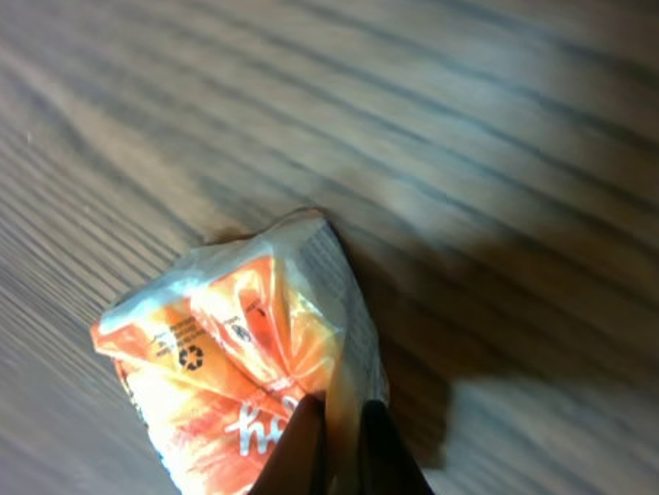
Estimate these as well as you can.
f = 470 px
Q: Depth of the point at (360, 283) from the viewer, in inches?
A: 3.8
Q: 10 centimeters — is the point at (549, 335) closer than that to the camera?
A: Yes
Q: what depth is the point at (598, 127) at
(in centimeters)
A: 6.9
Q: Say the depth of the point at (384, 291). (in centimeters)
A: 9.6
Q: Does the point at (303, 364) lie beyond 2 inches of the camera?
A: Yes
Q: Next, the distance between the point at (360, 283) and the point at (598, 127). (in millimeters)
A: 51
